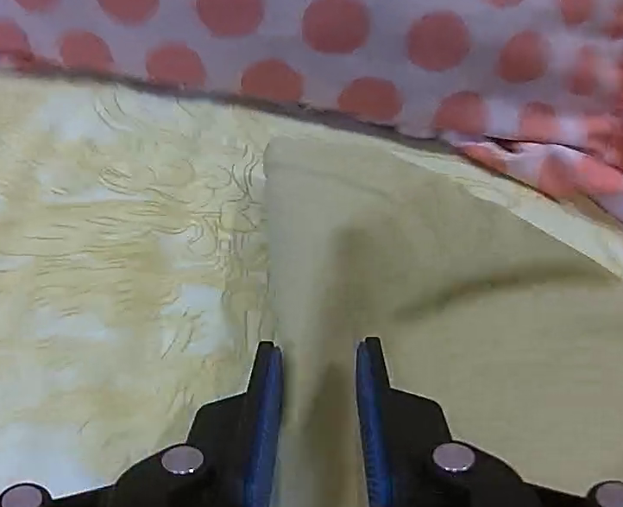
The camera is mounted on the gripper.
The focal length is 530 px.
depth to the point at (216, 301) ... 19 centimetres
range to the point at (74, 115) ... 23 centimetres
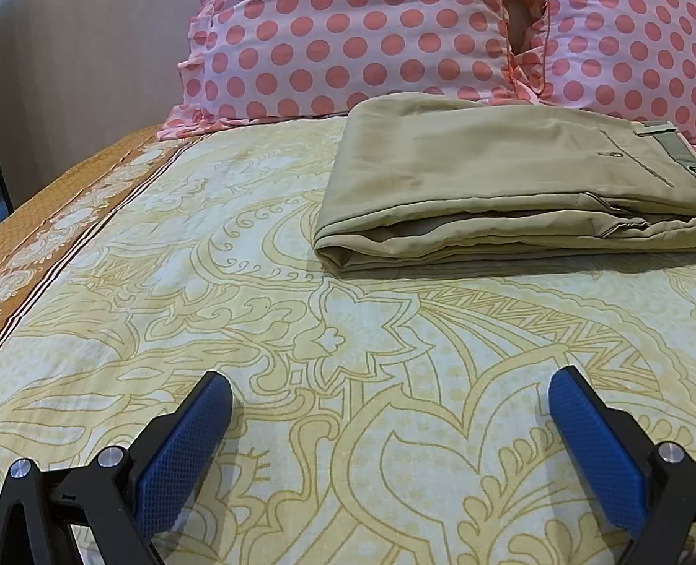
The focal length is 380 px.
depth to the point at (647, 229) ... 14 centimetres
range to the point at (678, 406) ... 9 centimetres
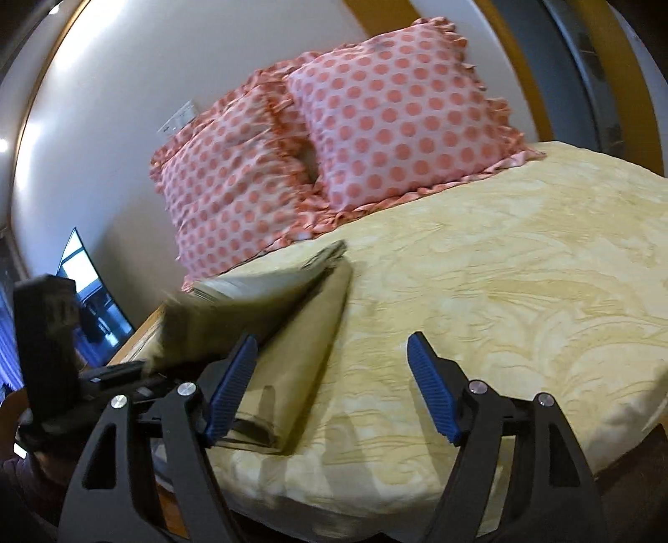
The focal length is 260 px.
depth to the point at (483, 164) ... 40 centimetres
range to the point at (114, 303) ... 84 centimetres
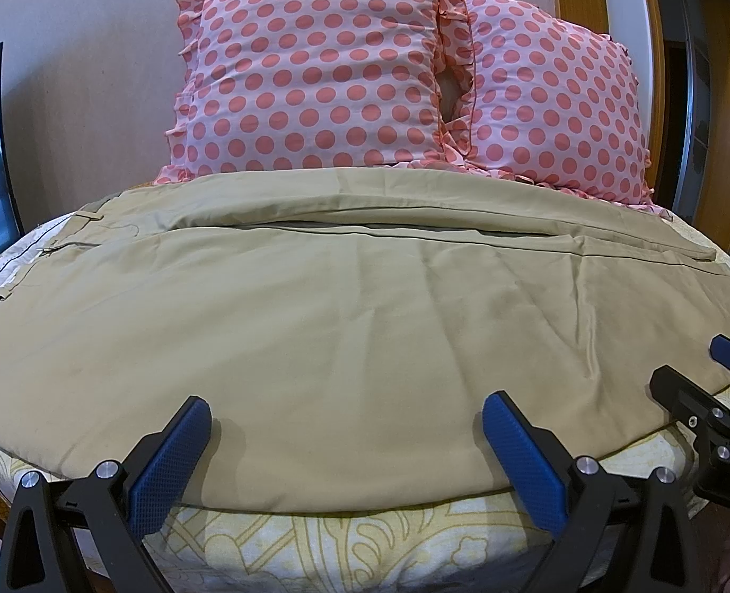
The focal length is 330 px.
depth to the point at (329, 442) ... 10 centimetres
range to the point at (174, 478) ... 7 centimetres
